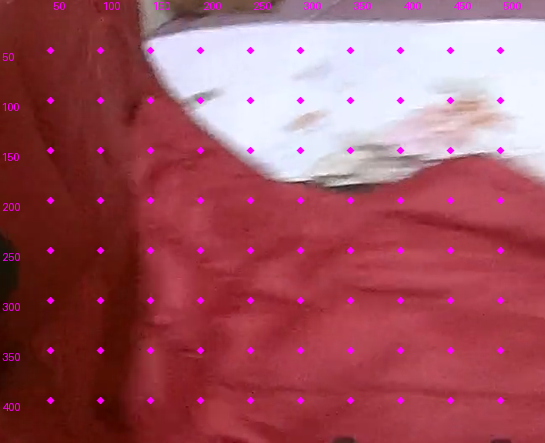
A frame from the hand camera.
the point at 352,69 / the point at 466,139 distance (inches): 7.6
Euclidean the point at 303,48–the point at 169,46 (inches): 7.7
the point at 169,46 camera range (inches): 30.3
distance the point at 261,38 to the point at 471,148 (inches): 15.2
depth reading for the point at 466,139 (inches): 16.6
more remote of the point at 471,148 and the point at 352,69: point at 352,69
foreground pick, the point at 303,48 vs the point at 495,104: point at 495,104
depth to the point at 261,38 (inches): 28.5
